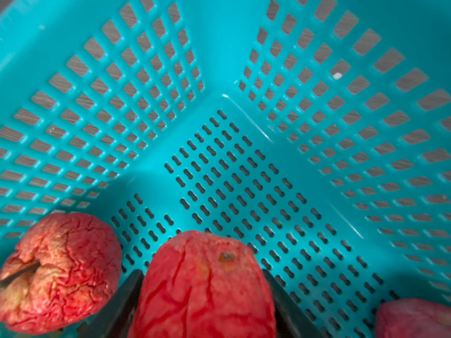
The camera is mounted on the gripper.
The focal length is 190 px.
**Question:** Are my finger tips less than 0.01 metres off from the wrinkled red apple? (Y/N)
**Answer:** N.

